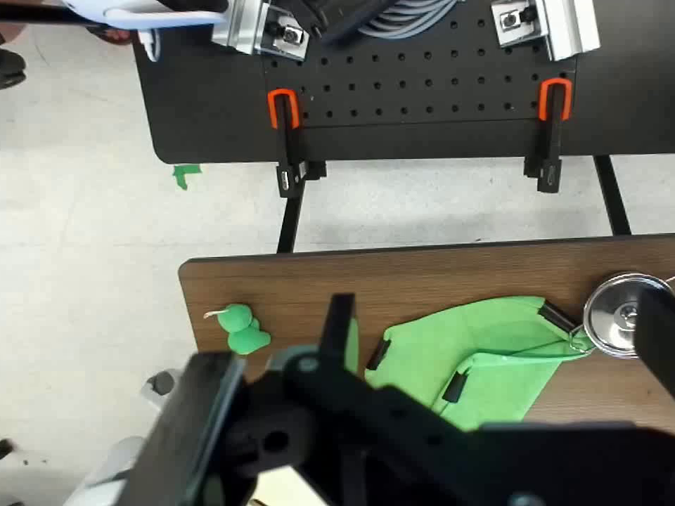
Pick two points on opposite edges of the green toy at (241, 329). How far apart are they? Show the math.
Actual span ≈ 6.2 cm
Endpoints: (224, 309), (258, 349)
Span in pixels = √((258 - 224)² + (349 - 309)²) = 52 px
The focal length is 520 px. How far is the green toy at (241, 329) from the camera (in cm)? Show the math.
Depth = focal length × actual span / span in pixels = 520 × 6.2 / 52 = 62.0 cm
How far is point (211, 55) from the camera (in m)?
0.516
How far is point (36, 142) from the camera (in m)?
1.296
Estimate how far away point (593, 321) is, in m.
0.563
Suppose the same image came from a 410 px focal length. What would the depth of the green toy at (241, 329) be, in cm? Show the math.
Depth = focal length × actual span / span in pixels = 410 × 6.2 / 52 = 48.9 cm
